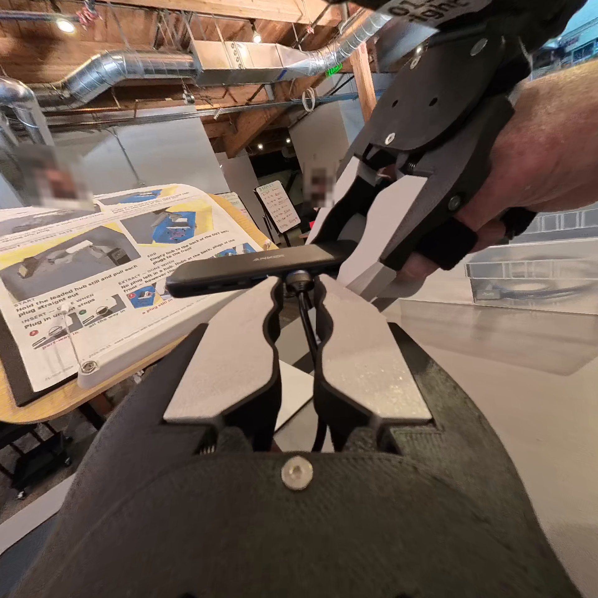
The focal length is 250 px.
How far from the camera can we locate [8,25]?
7.834 ft

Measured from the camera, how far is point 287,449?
28.7 cm

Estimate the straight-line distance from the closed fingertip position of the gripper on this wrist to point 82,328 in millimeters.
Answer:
253

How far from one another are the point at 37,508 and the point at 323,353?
52.0 centimetres

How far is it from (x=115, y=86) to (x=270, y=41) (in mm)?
2523

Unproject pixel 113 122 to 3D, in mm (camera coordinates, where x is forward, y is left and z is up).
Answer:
(3372, 2493, 2367)

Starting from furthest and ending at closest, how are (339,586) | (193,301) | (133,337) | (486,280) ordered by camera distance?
(486,280) > (193,301) > (133,337) > (339,586)

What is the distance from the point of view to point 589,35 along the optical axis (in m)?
4.48

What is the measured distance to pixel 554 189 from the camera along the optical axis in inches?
4.65

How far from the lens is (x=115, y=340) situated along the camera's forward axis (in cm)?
25.3

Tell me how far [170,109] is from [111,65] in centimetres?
176.0

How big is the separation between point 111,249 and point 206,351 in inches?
12.89

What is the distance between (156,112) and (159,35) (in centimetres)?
90.6

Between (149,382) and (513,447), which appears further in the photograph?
(513,447)

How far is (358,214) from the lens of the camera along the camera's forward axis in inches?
6.73

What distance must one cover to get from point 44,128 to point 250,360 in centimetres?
367.0

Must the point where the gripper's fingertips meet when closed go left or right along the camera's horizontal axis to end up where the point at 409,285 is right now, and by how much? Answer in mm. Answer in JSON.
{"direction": "right", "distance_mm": 67}

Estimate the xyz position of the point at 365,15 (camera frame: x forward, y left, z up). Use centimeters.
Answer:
(312.9, -83.3, 353.2)

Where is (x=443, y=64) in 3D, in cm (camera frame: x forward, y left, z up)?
(11.3, -6.5, 10.6)

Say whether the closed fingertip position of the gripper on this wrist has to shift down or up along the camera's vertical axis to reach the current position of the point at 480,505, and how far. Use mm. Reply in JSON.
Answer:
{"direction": "down", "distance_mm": 50}

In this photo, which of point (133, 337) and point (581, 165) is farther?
point (133, 337)

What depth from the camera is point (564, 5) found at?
100mm

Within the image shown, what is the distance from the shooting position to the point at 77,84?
2.38 metres

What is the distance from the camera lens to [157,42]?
3.14 meters

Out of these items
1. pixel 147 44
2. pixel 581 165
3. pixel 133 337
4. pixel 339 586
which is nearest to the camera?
pixel 339 586

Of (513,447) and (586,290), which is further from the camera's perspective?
(586,290)

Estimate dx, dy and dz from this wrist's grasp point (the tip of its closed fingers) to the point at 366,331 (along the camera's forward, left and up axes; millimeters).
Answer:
(-54, -24, -22)
